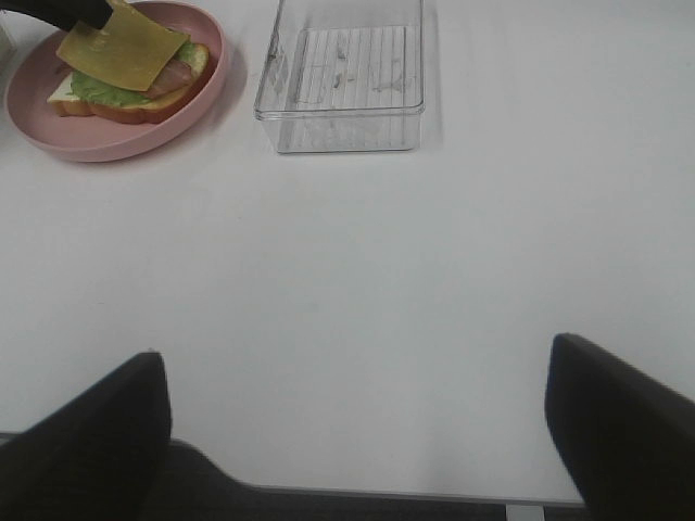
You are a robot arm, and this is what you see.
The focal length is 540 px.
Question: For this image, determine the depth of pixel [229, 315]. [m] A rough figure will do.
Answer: 0.37

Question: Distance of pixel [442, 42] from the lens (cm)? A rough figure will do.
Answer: 51

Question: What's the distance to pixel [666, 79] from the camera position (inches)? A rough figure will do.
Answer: 18

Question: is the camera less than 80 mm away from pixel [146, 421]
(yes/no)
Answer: no

